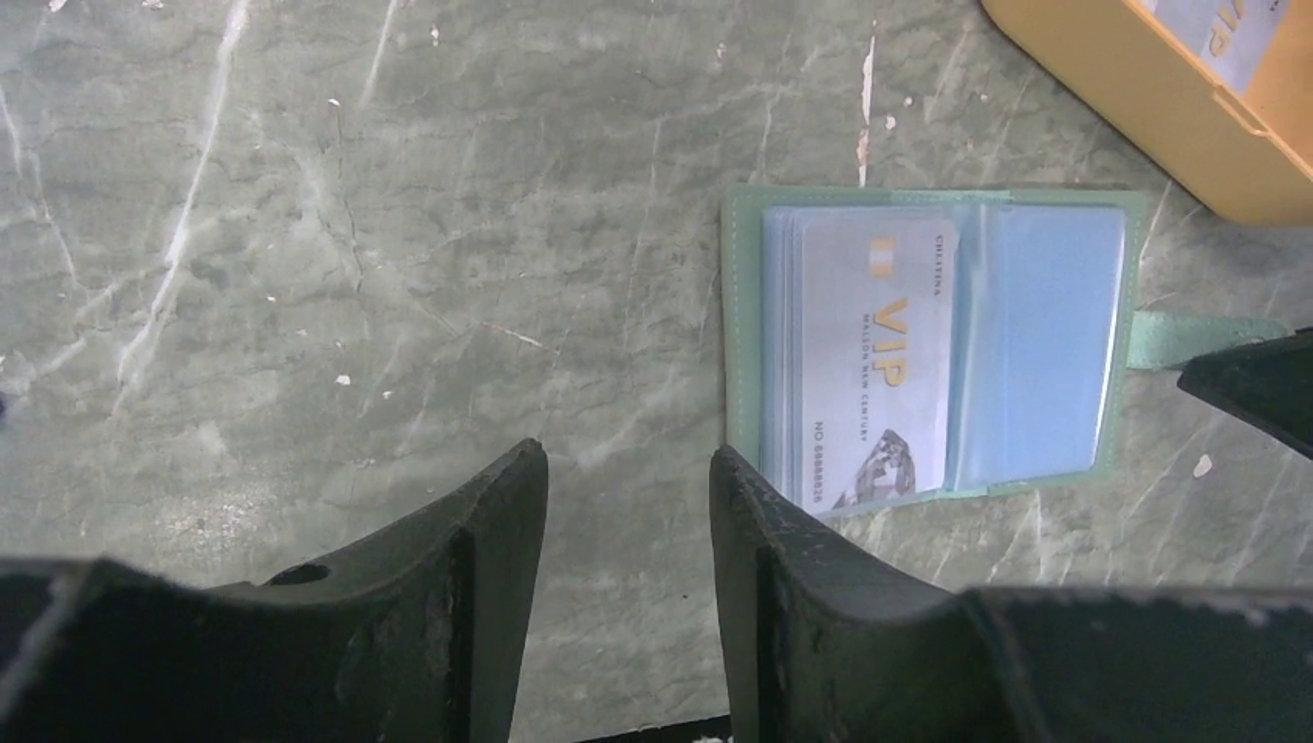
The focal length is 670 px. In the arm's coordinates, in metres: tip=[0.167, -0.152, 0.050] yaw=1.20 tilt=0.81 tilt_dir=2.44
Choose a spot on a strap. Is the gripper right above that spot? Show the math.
Strap: pixel (1174, 336)
Where the gripper would land: (581, 415)
Error right in the picture ~ 0.231 m
Error up in the picture ~ 0.021 m
Picture right, in the arm's axes = (cos(yaw), sin(yaw)) = (cos(1.20), sin(1.20)) = (0.362, 0.932)
Picture up, in the arm's axes = (-sin(yaw), cos(yaw)) = (-0.932, 0.362)
Move = error right * picture right + error up * picture up = 0.231 * (0.362, 0.932) + 0.021 * (-0.932, 0.362) = (0.064, 0.223) m
Goal = tip + move = (0.167, -0.152) + (0.064, 0.223) = (0.231, 0.071) m
Length of the move = sqrt(0.064**2 + 0.223**2) = 0.232 m
Lined up (within 0.02 m)? 0.232 >= 0.02, so no
